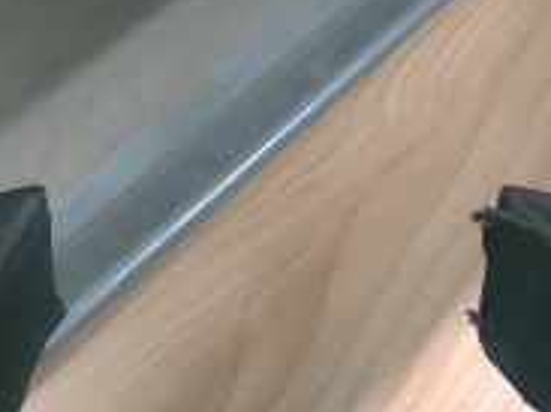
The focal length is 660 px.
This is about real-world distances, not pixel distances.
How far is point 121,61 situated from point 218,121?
0.157 ft

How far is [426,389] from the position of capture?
20.9 cm

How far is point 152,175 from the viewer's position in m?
0.236

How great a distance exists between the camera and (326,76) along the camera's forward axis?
257 millimetres

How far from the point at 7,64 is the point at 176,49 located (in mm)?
67

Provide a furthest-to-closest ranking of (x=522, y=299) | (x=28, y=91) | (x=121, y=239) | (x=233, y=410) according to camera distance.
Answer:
(x=28, y=91) > (x=121, y=239) > (x=233, y=410) > (x=522, y=299)

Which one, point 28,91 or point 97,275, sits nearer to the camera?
point 97,275

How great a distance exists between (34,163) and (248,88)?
85 millimetres

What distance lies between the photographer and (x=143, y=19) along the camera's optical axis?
26.7cm

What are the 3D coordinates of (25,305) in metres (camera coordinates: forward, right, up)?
(0.092, -0.037, -0.014)

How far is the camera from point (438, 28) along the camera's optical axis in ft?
0.898

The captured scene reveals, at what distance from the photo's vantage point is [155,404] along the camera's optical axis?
201mm

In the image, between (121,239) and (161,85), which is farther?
(161,85)

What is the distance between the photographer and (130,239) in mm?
223

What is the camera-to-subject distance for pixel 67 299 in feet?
0.696

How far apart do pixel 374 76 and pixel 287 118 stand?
4.1cm

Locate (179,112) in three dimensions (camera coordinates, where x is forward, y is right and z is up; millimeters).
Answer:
(248, -37, 35)

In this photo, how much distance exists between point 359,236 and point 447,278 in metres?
0.033

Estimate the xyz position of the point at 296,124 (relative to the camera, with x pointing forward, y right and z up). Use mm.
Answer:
(246, 7, 30)

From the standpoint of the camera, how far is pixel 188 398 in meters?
0.202

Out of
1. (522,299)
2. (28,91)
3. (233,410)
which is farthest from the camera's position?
(28,91)

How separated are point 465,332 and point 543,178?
0.068m

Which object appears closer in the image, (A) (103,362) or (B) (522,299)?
(B) (522,299)
